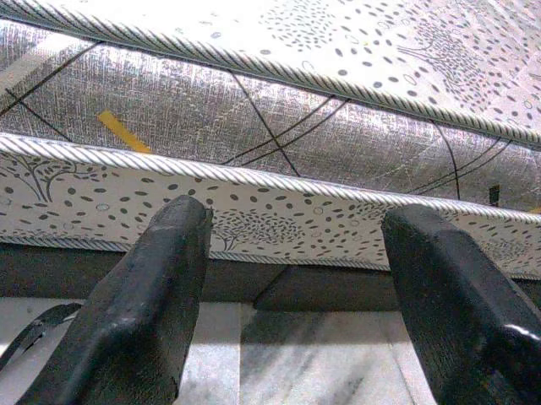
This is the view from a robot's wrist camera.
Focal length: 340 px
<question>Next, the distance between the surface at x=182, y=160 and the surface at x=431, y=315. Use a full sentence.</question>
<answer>The surface at x=431, y=315 lies at a distance from the surface at x=182, y=160 of about 176 mm.</answer>
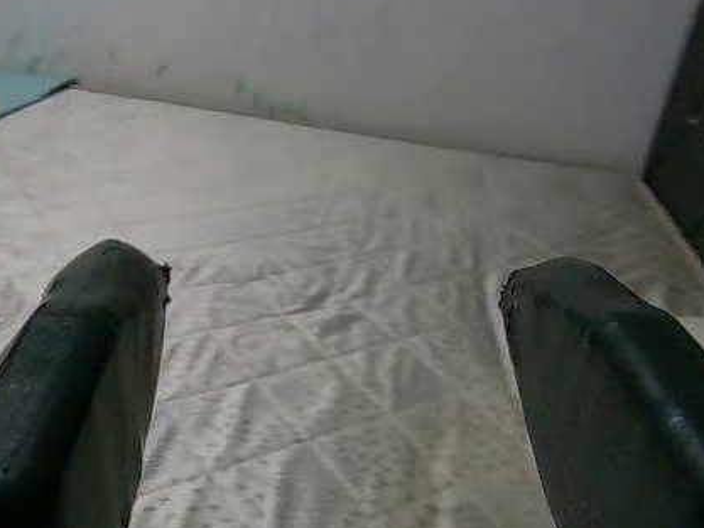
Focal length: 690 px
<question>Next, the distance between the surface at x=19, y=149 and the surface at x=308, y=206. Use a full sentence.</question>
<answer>The surface at x=308, y=206 lies at a distance from the surface at x=19, y=149 of about 522 mm.</answer>
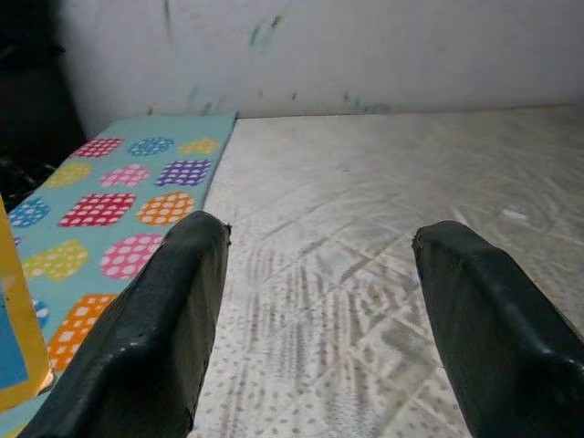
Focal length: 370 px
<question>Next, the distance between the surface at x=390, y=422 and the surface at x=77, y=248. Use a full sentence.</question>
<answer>The surface at x=77, y=248 lies at a distance from the surface at x=390, y=422 of about 630 mm.</answer>
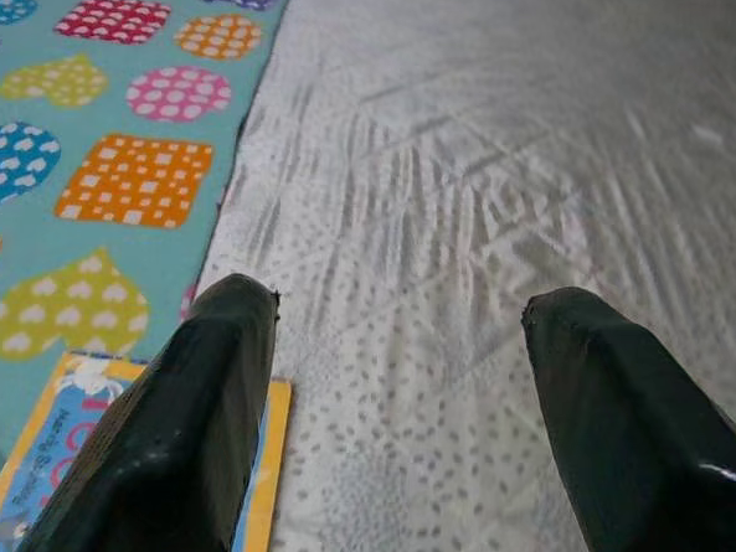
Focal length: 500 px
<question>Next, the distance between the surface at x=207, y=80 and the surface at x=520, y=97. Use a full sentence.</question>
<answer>The surface at x=520, y=97 lies at a distance from the surface at x=207, y=80 of about 450 mm.</answer>
